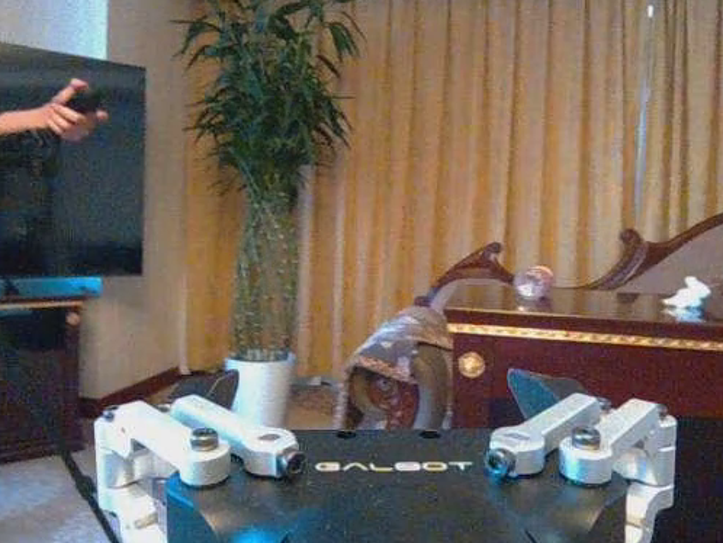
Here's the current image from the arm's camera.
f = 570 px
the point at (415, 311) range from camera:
2.37 metres
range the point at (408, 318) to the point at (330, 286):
1.09 metres
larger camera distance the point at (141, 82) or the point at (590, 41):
The point at (590, 41)
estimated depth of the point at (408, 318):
2.18 metres
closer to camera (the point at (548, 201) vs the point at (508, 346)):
The point at (508, 346)
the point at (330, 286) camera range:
3.21 metres
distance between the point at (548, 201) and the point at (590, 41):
0.83 metres
